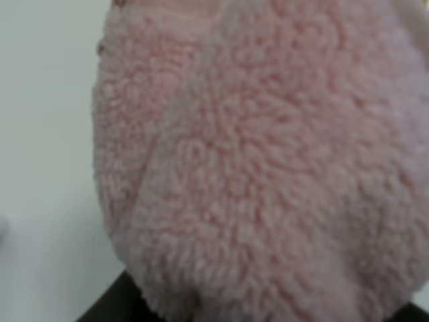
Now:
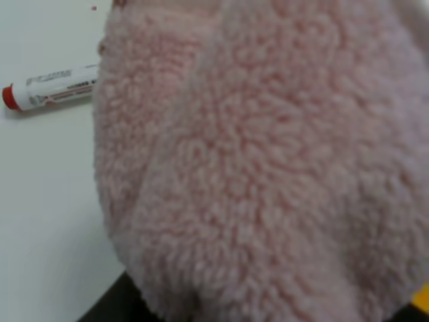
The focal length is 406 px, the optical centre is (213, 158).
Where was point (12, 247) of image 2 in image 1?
out of view
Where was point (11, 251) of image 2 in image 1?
out of view
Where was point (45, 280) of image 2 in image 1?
out of view
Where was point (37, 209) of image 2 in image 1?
out of view
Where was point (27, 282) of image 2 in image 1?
out of view
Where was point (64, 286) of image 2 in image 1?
out of view
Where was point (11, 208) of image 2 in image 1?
out of view
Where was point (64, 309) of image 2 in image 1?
out of view
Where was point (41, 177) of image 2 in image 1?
out of view
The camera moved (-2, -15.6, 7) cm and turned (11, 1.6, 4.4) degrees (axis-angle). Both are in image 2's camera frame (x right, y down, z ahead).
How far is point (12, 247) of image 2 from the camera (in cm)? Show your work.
Same point in image 1: out of view, so can't triangulate
Depth by eye ≈ 18.8 cm
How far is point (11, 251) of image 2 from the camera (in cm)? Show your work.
Same point in image 1: out of view, so can't triangulate
Depth by eye ≈ 18.8 cm
